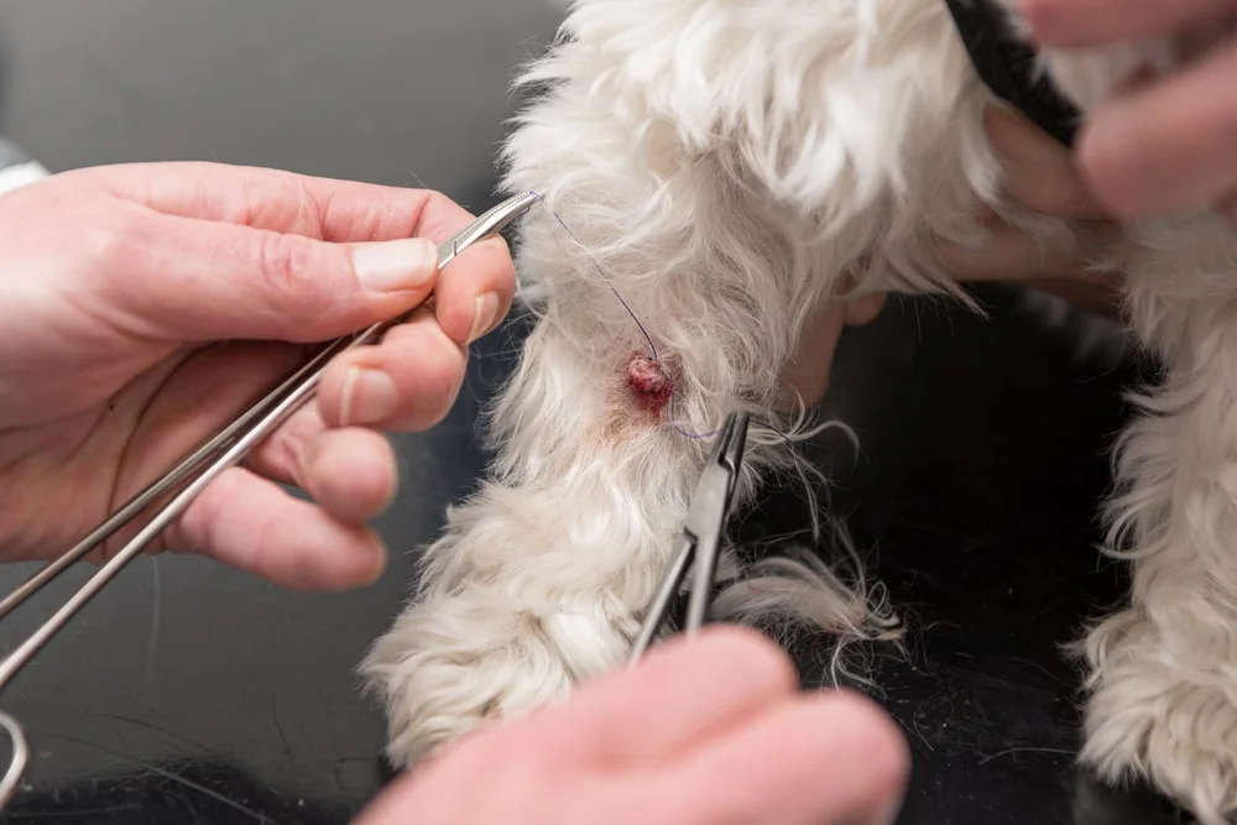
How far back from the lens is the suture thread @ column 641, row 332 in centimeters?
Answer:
32.6
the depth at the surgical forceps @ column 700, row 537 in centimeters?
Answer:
29.1
